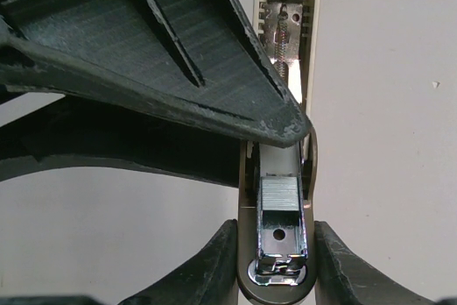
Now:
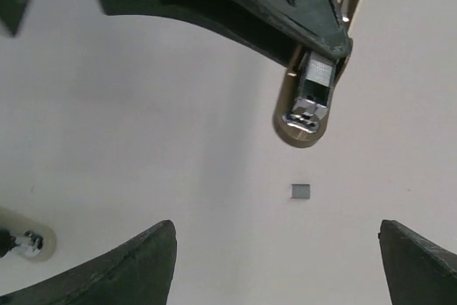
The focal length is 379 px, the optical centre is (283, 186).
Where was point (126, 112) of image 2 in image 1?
[75, 188]
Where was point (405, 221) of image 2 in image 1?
[370, 248]
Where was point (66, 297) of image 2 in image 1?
on the gripper
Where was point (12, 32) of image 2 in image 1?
moved
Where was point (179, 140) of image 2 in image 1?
[132, 207]
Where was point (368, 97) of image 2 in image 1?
hidden
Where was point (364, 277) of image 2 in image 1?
out of view
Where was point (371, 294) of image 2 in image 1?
out of view
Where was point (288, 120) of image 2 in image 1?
moved
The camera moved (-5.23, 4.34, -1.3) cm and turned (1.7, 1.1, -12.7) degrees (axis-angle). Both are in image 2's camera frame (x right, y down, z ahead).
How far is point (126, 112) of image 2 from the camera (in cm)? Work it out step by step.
Match in image 1: (75, 188)
Lens distortion: small
With the camera's turn undone = (75, 188) rotated by (-1.7, -1.1, 12.7) degrees = (69, 152)
Disparity in x = 69 − 126 = -57 px
Pixels from centre = 69 − 283 = -214 px
Depth = (focal length × move right − pixels from centre × move ahead) ÷ disparity = (379 × (-5.23) − (-214) × (-1.3)) ÷ (-57) = (-1982.17 − 278.2) ÷ (-57) = -2260.37 ÷ (-57) = 39.7 cm
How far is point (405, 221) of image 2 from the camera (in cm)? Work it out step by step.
Match in image 1: (370, 248)
Lens distortion: small
With the camera's turn undone = (370, 248) rotated by (-1.7, -1.1, 12.7) degrees = (346, 276)
Disparity in x = 346 − 405 = -59 px
Pixels from centre = 346 − 283 = 63 px
Depth = (focal length × move right − pixels from centre × move ahead) ÷ disparity = (379 × (-5.23) − 63 × (-1.3)) ÷ (-59) = (-1982.17 − (-81.9)) ÷ (-59) = -1900.27 ÷ (-59) = 32.2 cm
